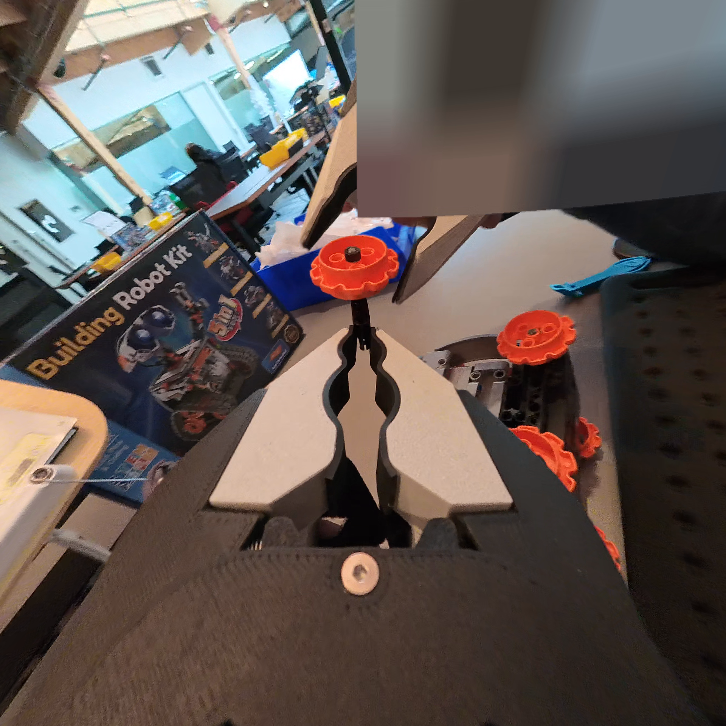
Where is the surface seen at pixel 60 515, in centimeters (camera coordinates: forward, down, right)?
(21.6, 10.8, -21.5)

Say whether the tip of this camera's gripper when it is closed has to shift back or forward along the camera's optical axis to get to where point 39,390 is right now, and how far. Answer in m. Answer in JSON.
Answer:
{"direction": "forward", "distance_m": 0.109}

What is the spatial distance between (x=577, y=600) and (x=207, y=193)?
3.821 metres

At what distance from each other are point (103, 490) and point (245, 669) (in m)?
0.394

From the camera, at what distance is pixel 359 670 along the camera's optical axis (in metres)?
0.040

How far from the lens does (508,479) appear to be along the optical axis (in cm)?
6.8

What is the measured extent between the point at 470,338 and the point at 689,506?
0.519 feet

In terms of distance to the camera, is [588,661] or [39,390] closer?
[588,661]

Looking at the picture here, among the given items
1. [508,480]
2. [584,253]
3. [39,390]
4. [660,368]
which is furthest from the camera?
[584,253]

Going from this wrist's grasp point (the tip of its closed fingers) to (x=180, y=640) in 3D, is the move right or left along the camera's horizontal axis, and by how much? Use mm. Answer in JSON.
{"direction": "left", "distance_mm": 25}

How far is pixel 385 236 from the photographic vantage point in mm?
440

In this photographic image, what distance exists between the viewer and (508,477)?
6.9cm

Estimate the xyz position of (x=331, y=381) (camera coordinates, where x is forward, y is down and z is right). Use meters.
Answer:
(0.098, 0.006, -0.010)

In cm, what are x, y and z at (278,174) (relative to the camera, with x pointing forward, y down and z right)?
(218.1, -135.0, -60.5)

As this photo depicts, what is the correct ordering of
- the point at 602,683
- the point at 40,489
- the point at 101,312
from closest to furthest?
1. the point at 602,683
2. the point at 40,489
3. the point at 101,312

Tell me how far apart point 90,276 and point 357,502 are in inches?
217.06

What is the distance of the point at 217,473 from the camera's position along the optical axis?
2.73 inches

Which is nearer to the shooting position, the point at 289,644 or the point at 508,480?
the point at 289,644

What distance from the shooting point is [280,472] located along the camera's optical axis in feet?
0.229

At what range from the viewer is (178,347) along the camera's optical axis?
14.55 inches

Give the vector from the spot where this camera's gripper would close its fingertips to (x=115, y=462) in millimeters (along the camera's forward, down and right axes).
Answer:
(174, 122, -265)

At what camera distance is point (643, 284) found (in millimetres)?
288

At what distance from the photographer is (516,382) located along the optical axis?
202 mm

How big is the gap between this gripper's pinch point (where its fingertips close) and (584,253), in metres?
0.367

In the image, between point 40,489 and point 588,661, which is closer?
point 588,661

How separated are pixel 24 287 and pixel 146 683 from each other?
1.404m

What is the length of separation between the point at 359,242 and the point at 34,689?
527mm
